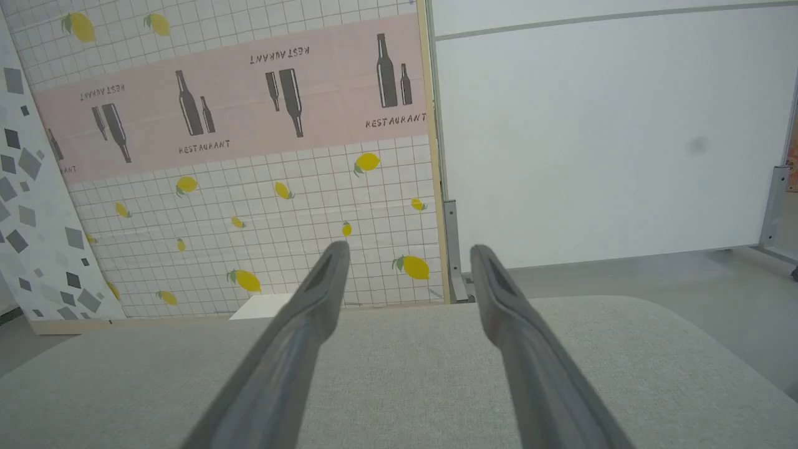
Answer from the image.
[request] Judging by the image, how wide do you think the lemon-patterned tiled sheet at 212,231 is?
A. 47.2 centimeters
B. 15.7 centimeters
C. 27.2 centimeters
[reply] A
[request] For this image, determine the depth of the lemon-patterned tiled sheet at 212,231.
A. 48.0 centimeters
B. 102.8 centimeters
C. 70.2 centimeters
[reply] B
